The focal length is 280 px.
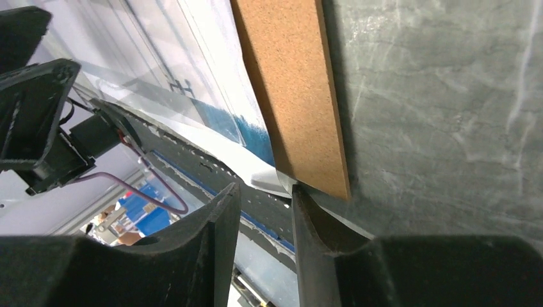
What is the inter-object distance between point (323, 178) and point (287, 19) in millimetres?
63

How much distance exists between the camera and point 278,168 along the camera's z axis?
137 mm

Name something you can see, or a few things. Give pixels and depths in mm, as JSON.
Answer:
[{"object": "brown board", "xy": [291, 83], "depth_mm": 91}]

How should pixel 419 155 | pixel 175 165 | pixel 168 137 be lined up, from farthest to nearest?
pixel 175 165, pixel 168 137, pixel 419 155

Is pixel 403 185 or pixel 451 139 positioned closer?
pixel 451 139

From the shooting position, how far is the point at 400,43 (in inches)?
2.49

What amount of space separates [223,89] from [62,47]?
1.250 ft

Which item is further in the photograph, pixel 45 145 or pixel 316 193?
pixel 45 145

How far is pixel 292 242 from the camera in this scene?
0.216m

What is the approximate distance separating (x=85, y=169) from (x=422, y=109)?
505 mm

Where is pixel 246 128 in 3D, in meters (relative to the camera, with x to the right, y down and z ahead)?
(-0.014, -0.011, 0.132)

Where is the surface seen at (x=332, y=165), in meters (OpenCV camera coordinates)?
(0.021, 0.005, 0.104)

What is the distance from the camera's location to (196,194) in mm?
366

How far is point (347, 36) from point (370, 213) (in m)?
0.075

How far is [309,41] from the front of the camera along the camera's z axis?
2.99 inches

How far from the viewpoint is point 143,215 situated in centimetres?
86.6

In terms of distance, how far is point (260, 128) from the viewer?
0.123m

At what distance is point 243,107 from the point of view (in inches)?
4.83
